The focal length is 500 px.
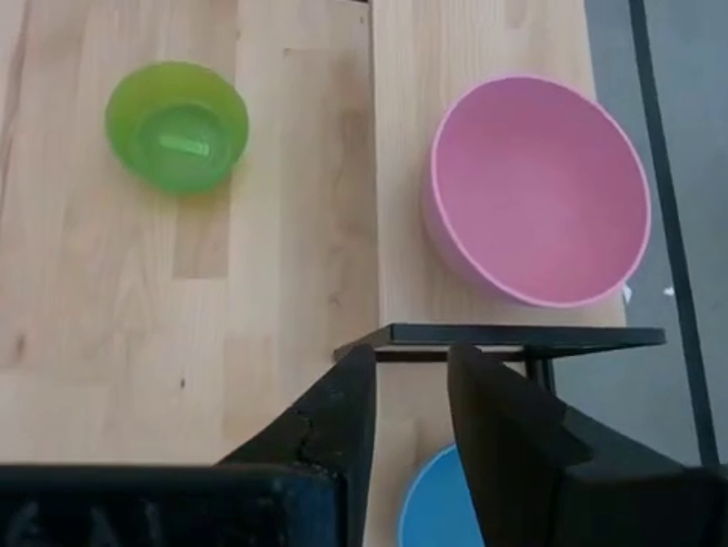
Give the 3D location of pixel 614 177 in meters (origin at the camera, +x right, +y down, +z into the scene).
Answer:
(0.164, -0.062, 0.329)

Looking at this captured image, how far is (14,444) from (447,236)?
367 millimetres

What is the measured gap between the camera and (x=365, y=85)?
0.539m

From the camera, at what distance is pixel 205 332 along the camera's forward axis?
1.438 feet

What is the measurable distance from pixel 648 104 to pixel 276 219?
179.4 centimetres

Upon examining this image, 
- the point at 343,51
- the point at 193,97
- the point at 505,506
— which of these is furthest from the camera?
the point at 343,51

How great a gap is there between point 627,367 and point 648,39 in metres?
1.242

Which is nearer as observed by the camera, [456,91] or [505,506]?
[505,506]

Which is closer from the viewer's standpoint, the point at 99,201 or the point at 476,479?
the point at 476,479

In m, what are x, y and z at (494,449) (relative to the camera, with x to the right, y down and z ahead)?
(0.020, 0.028, 0.078)

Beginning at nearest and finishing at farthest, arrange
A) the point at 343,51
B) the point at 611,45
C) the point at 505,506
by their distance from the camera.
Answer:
the point at 505,506 → the point at 343,51 → the point at 611,45

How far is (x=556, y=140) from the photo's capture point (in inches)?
13.45

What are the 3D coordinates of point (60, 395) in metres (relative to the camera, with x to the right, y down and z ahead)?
(-0.245, 0.098, 0.397)

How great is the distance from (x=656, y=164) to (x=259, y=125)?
167.4 centimetres

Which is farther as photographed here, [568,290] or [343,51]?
[343,51]

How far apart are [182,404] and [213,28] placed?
369 millimetres

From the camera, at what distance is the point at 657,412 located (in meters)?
1.500

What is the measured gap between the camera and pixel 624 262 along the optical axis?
303mm

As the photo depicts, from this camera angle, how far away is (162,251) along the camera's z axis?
444 millimetres

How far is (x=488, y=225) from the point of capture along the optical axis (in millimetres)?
360

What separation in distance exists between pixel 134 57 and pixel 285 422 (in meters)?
0.512

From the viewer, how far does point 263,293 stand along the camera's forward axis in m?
0.460

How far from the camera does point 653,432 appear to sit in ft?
4.858
